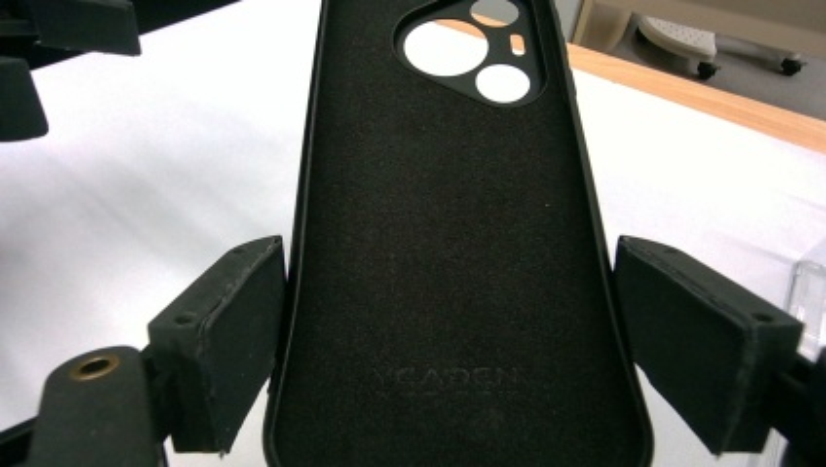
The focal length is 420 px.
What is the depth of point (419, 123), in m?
0.110
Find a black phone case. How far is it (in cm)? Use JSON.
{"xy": [454, 362], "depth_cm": 8.5}
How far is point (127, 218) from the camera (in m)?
0.255
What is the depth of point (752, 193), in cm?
27.8
